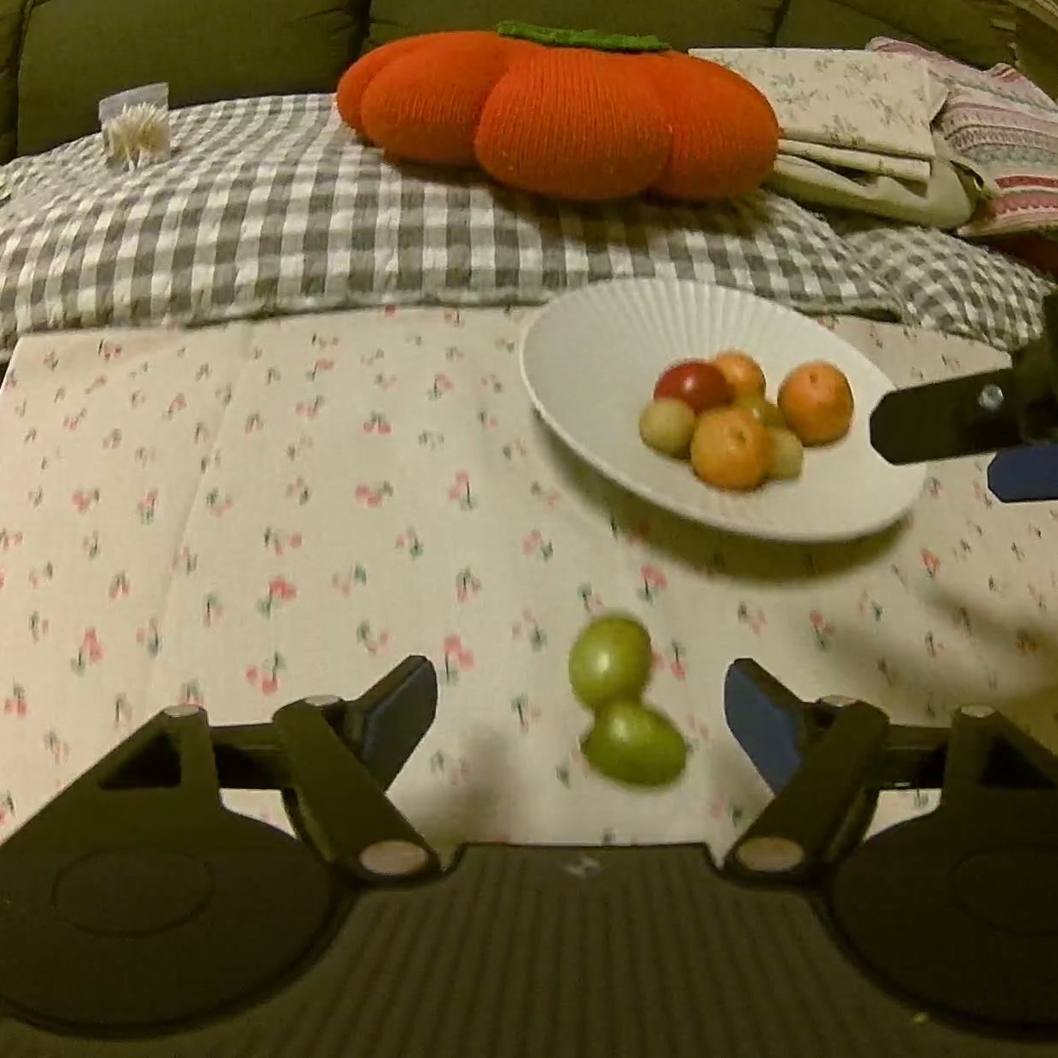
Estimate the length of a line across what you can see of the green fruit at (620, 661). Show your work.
Actual span ≈ 2.8 cm
Edge pixels: (569, 661), (651, 661)
Apparent span = 651 − 569 = 82 px
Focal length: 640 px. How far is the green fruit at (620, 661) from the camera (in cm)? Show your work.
Distance = focal length × actual span / apparent span = 640 × 2.8 / 82 = 21.9 cm
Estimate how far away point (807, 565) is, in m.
0.276
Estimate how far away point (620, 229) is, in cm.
41.3
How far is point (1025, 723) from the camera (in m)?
0.226
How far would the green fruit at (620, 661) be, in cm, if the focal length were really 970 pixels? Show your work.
Distance = focal length × actual span / apparent span = 970 × 2.8 / 82 = 33.1 cm
